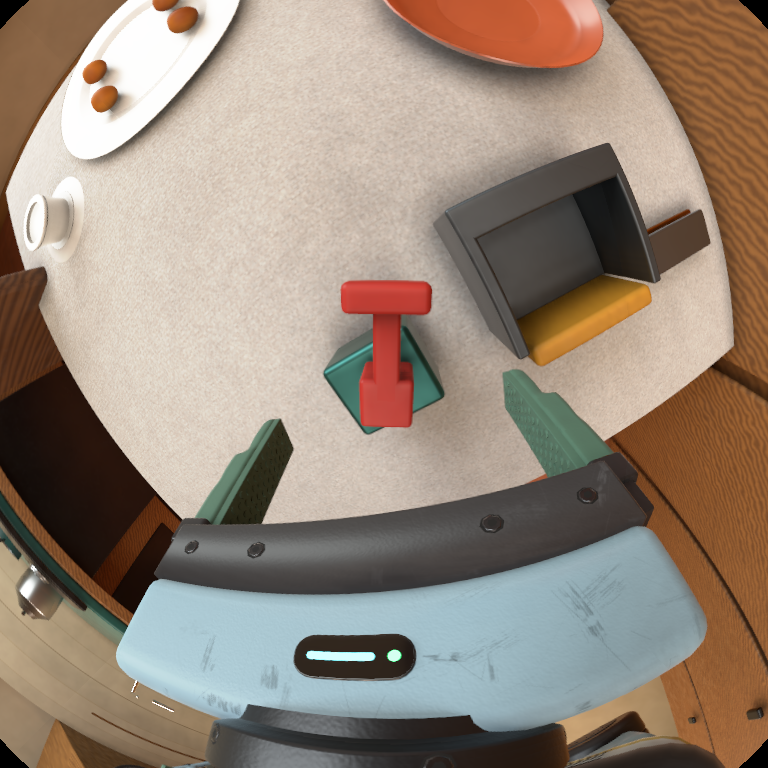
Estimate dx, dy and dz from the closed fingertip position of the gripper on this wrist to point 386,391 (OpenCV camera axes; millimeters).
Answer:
(-2, -9, 87)

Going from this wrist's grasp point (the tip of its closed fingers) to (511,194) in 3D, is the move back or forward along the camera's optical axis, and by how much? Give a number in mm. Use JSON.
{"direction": "forward", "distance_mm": 38}

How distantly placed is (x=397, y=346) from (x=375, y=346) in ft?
0.052

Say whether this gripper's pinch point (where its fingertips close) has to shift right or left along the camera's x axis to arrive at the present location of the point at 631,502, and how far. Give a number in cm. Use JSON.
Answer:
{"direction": "right", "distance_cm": 4.4}

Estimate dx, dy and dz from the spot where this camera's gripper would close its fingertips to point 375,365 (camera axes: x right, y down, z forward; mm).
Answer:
(-10, -28, 79)

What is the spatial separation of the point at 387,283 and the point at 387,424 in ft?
0.366

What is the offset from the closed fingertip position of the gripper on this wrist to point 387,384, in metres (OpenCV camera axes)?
(-0.001, -0.014, 0.084)

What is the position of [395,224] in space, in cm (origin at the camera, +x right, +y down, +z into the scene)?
(1.2, -16.0, 28.9)

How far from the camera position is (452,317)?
0.324m

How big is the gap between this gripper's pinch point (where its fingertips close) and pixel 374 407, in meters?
0.093

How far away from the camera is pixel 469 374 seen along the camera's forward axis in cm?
34.9

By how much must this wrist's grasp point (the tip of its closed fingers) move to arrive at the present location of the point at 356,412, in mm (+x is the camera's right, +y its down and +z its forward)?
(-30, 12, 145)

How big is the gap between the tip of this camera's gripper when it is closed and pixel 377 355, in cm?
8.4

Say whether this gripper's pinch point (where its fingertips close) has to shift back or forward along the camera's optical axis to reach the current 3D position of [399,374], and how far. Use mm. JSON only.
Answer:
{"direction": "forward", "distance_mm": 82}

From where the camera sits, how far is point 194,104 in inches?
8.88

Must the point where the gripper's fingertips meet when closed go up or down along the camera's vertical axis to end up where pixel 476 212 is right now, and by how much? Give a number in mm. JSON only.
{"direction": "up", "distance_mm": 138}

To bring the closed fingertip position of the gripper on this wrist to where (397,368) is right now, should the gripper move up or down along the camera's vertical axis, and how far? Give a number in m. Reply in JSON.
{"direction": "up", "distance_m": 0.026}

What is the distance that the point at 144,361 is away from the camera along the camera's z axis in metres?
0.367

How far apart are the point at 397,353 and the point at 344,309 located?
0.168 ft

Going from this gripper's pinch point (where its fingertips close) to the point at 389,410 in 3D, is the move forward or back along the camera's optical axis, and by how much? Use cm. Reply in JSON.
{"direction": "forward", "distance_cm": 9.3}
